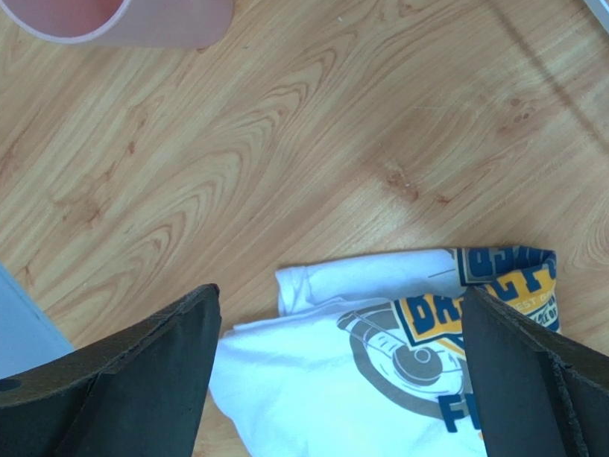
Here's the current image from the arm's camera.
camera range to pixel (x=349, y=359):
34.1 centimeters
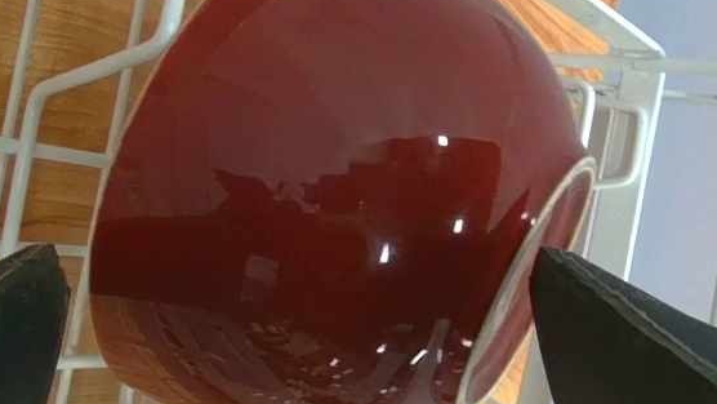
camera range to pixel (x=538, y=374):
31.3 centimeters
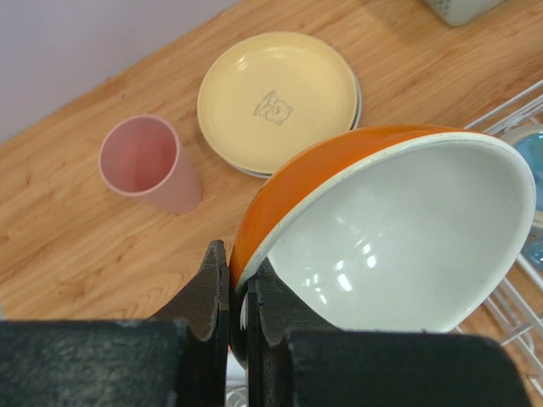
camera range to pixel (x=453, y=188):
15.3 centimeters
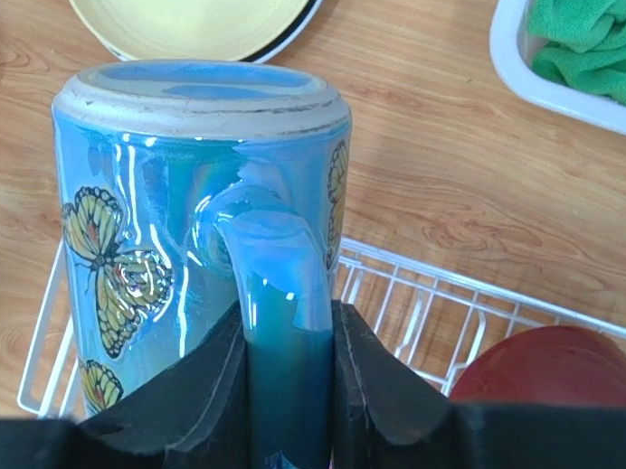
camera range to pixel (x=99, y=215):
14.5 centimeters
